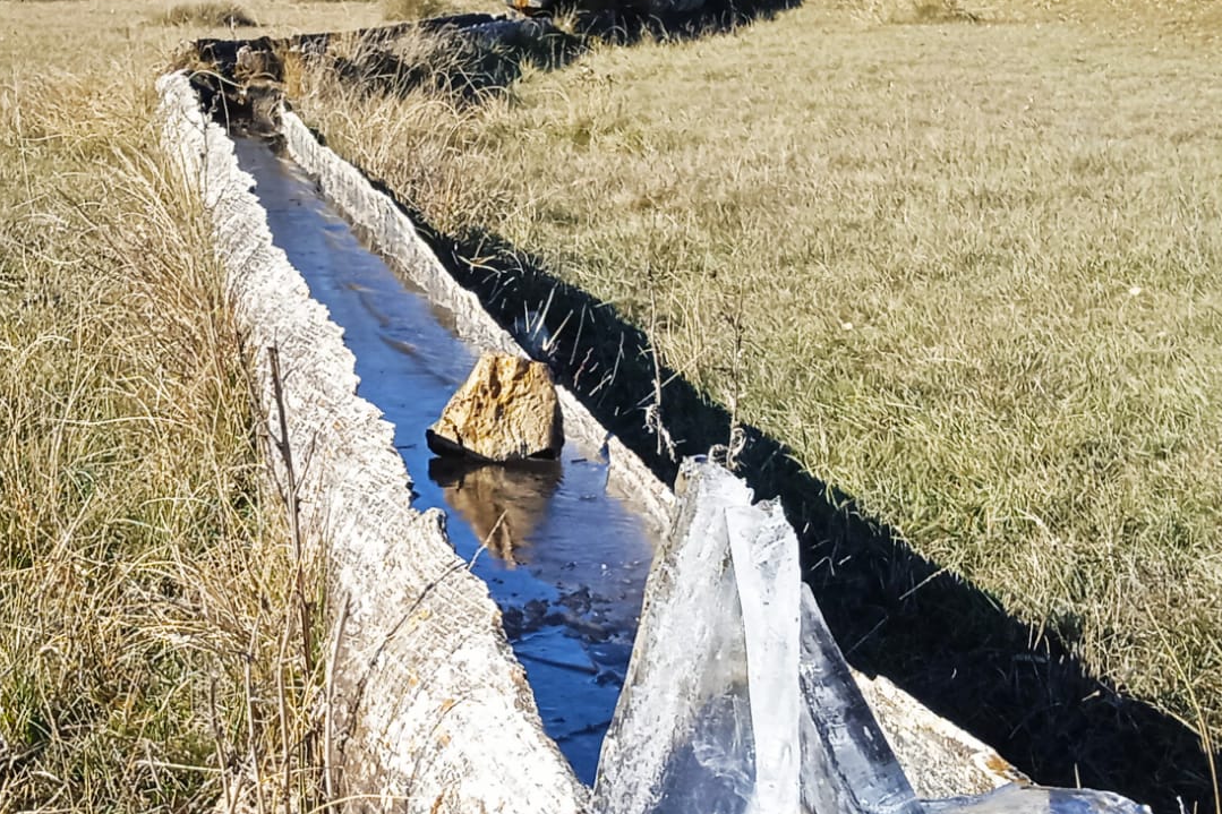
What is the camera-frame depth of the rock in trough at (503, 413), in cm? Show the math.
Opposite edges: (427, 430), (562, 430)
True size parallel to the image plane ≈ 33.8 cm
Size in pixels = 562 - 427 = 135 px
Focal length ≈ 1490 px
Distance from the camera = focal length × true size / size in pixels = 1490 × 33.8 / 135 = 373.1 cm
